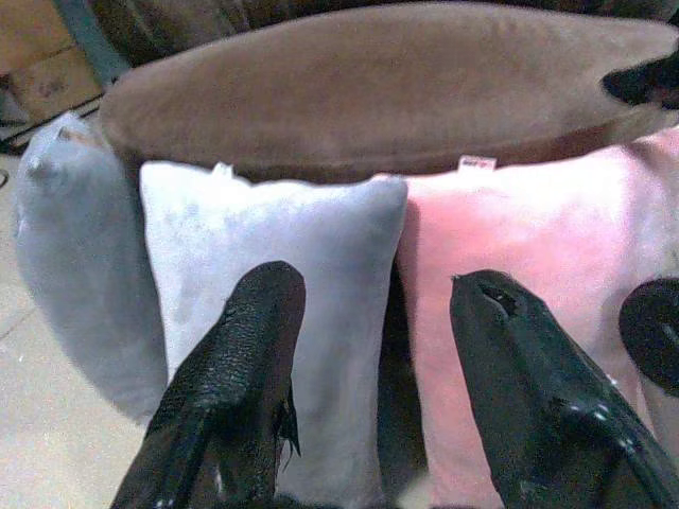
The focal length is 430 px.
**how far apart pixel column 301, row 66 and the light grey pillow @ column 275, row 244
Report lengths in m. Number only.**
0.225

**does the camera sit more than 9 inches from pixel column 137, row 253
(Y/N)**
Y.

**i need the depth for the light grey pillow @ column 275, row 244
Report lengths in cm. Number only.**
34.0

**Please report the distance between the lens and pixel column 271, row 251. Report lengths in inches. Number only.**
13.4

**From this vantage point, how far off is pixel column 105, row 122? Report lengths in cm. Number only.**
55.0

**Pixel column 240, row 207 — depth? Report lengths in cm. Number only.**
35.3

